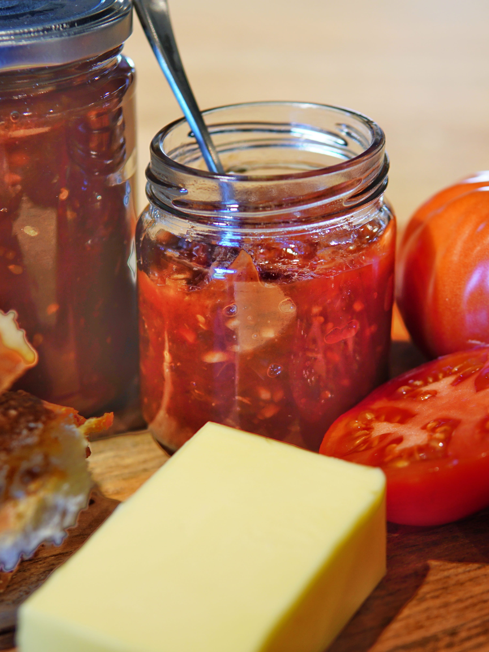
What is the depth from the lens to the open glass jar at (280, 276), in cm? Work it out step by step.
Edge pixels: (270, 102), (270, 438)
Actual size across the line of sight: about 8.7 cm
Apparent size = 438 - 102 = 336 px
Focal length: about 2870 px
Depth = focal length * actual size / apparent size = 2870 * 8.7 / 336 = 74.3 cm
